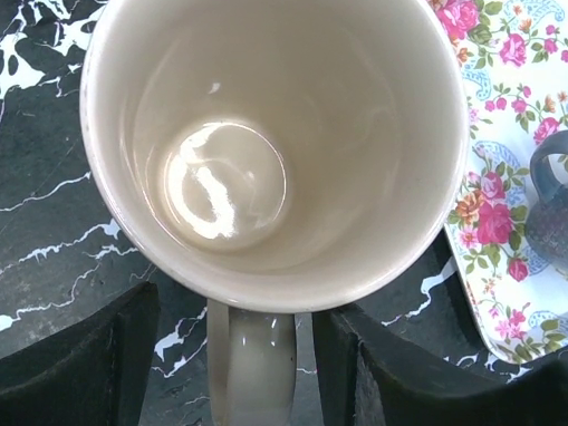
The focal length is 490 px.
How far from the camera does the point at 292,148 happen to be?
162 millimetres

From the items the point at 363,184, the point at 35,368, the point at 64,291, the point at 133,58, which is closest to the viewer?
the point at 35,368

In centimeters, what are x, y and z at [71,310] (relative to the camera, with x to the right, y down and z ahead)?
(-10.6, 4.9, 23.4)

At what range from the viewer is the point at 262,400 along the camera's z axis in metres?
0.129

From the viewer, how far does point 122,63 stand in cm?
11.0

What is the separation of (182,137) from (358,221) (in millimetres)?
64

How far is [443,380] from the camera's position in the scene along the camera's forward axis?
7.3 centimetres

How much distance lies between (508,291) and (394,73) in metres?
0.206

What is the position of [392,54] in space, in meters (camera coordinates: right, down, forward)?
(0.027, -0.040, 0.125)

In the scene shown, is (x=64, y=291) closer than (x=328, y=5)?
No

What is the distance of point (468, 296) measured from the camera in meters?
0.267

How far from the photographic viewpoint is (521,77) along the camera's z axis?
0.295 m

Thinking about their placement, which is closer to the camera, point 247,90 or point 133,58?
point 133,58

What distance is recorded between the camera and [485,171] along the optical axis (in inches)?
11.28

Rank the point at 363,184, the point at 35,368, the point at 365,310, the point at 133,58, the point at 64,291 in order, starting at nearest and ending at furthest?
1. the point at 35,368
2. the point at 133,58
3. the point at 363,184
4. the point at 64,291
5. the point at 365,310

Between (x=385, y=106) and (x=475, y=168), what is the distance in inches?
6.85

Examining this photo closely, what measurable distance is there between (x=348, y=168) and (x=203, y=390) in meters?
0.159

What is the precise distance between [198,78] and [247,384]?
88 millimetres

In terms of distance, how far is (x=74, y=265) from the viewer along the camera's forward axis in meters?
0.235

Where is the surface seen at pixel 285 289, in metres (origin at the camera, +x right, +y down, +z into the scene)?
(0.000, 0.018, 0.114)

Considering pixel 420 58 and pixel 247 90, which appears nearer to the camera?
pixel 420 58

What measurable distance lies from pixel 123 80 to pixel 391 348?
0.275 feet

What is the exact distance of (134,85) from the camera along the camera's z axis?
0.118 meters
